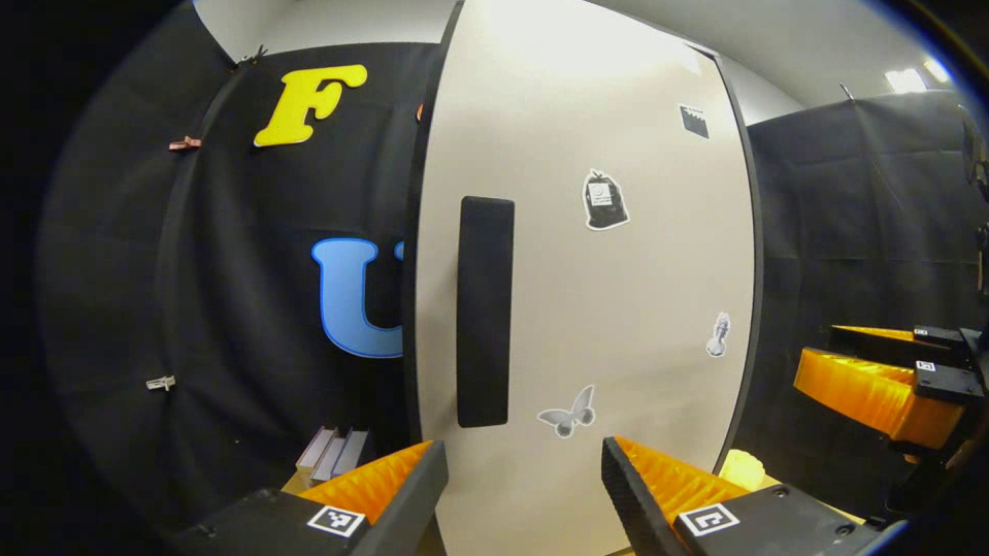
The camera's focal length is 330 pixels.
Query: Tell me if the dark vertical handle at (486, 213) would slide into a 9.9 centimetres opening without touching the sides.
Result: Yes
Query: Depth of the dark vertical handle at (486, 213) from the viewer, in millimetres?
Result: 252
